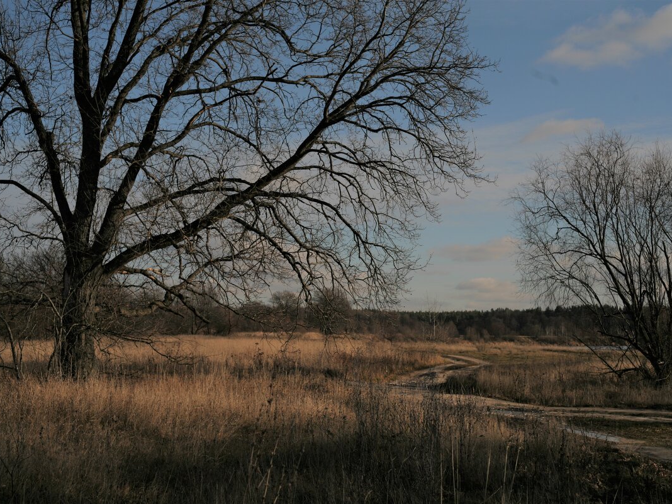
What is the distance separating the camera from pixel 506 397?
16758 millimetres

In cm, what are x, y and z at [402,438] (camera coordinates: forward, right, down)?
(670, 80, 226)

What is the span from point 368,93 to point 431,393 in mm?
6595

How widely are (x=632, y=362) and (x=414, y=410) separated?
15155 mm

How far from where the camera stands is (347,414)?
31.5 ft

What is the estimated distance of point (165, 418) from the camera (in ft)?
27.4

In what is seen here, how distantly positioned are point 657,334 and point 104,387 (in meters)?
16.8

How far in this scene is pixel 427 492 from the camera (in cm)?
469

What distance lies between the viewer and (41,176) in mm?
11762

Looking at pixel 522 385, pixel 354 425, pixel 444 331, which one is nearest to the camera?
pixel 354 425

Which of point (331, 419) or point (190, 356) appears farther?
point (190, 356)

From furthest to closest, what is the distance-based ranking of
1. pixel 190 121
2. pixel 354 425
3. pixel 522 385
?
pixel 522 385, pixel 190 121, pixel 354 425

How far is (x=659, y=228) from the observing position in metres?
18.6

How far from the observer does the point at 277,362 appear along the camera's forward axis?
17.7 m

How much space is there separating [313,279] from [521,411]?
5.78 meters

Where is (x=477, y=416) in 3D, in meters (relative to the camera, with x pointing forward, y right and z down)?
(8.31, 2.13, 2.47)

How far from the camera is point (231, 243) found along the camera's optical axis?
10.5 m

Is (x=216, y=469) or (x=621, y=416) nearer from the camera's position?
(x=216, y=469)

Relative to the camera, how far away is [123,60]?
444 inches

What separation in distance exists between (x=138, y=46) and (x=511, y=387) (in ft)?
46.4

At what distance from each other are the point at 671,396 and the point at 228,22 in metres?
14.8

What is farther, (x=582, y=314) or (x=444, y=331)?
(x=444, y=331)

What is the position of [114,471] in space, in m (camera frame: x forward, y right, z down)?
(5.83, -2.33, 2.31)
